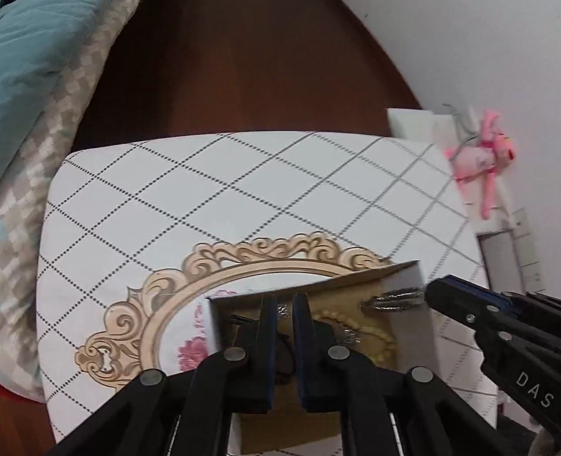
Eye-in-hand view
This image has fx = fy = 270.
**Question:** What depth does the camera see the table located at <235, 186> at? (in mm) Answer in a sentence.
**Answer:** From the viewpoint of this photo, the table located at <235, 186> is 279 mm away.

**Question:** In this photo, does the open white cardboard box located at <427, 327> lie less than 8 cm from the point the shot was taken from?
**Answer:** No

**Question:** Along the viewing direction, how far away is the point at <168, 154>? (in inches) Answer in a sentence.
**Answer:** The point at <168, 154> lies at roughly 11.0 in from the camera.

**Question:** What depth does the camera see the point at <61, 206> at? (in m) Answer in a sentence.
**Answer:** The distance between the lens and the point at <61, 206> is 0.236 m.

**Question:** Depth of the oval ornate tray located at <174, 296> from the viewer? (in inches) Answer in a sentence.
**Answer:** From the viewpoint of this photo, the oval ornate tray located at <174, 296> is 9.1 in away.

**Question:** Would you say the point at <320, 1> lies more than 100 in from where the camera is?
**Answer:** No

